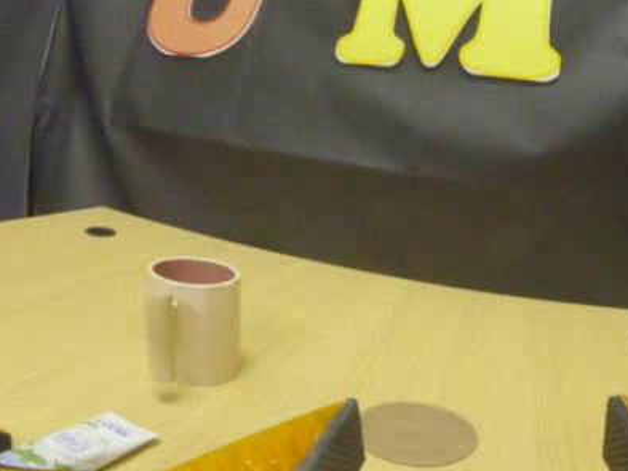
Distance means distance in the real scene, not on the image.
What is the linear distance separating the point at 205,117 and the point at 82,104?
1.250 ft

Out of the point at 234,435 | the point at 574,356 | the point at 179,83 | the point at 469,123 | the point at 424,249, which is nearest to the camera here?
the point at 234,435

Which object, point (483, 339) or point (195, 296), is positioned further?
point (483, 339)

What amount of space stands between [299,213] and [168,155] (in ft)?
1.008

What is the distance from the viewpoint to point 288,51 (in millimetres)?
819

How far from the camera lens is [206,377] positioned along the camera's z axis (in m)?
0.429

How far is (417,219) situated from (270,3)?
504mm

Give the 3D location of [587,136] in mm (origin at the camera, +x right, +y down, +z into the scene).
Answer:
(366, -151, 606)

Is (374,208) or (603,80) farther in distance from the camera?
(374,208)

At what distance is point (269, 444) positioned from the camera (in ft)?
0.430

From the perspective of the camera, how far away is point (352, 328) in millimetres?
598

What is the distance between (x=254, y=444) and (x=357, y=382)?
0.355 meters

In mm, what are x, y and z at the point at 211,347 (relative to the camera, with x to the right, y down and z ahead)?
(-92, 106, 421)

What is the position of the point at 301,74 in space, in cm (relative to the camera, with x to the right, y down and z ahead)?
(-3.2, -29.6, 81.1)

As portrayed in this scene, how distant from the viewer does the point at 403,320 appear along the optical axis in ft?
2.063

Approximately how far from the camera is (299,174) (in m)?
0.832

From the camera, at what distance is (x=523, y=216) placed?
27.09 inches

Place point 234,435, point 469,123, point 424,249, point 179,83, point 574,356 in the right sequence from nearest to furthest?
point 234,435
point 574,356
point 469,123
point 424,249
point 179,83

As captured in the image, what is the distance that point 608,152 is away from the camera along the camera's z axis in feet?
1.967

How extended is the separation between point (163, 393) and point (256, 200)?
0.519 meters

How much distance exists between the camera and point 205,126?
90.3 cm

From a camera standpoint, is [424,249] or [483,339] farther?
[424,249]

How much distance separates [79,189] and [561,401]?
1.049m
